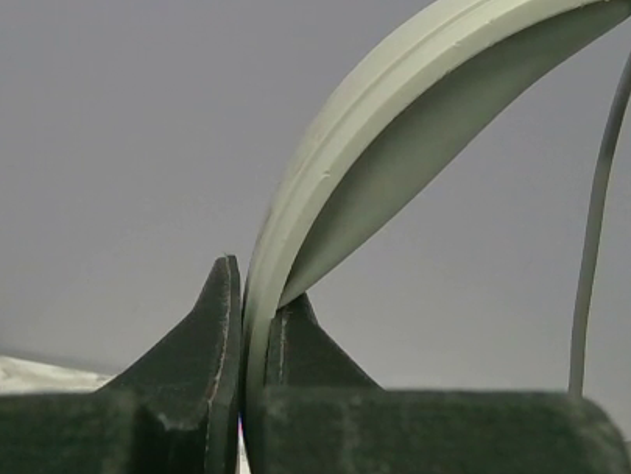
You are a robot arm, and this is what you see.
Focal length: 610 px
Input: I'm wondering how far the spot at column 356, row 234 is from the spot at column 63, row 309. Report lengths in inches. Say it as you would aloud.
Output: Twenty-nine inches
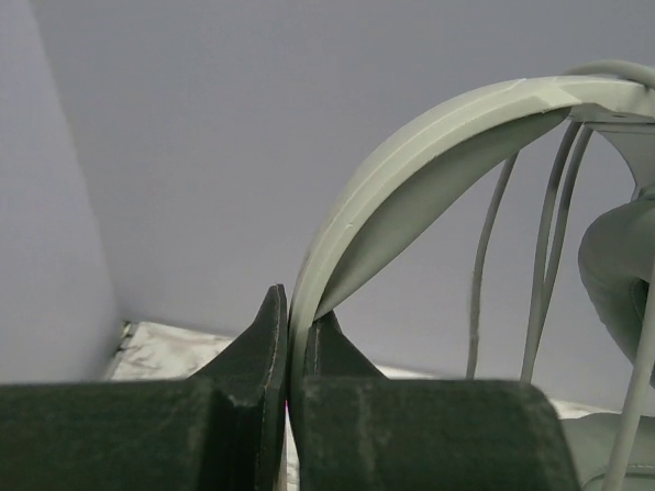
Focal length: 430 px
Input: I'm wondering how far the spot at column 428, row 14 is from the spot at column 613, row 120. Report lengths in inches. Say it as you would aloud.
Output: Fourteen inches
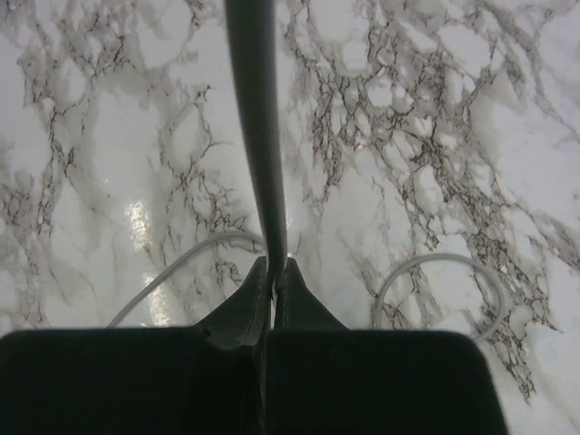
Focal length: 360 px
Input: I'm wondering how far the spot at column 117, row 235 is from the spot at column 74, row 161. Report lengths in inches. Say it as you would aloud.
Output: Three inches
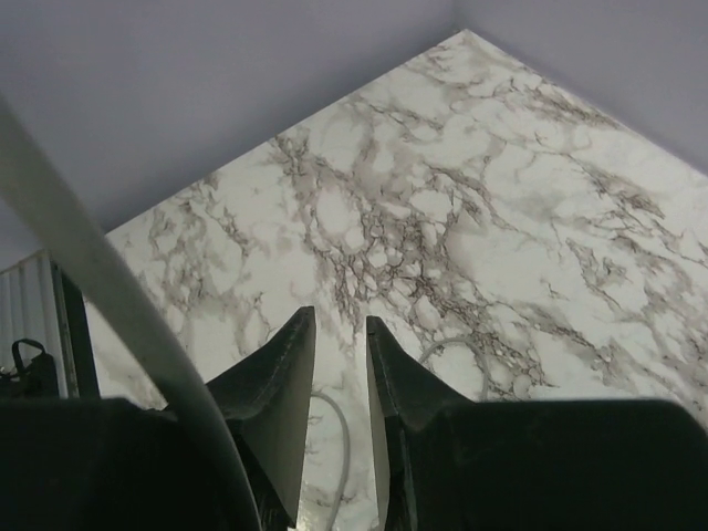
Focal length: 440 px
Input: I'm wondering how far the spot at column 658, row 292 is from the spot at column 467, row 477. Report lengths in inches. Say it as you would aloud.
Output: Nineteen inches
